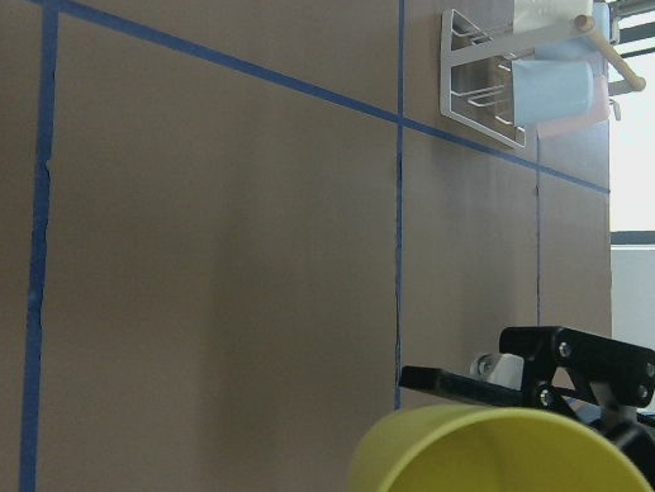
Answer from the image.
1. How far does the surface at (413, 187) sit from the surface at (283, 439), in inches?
Approx. 13 inches
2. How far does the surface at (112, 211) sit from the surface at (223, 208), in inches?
Approx. 4 inches
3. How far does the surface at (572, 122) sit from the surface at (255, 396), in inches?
Approx. 20 inches
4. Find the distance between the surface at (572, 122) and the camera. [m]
Approx. 0.73 metres
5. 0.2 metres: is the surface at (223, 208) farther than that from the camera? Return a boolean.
True
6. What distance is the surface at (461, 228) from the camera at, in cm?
Approx. 77 centimetres
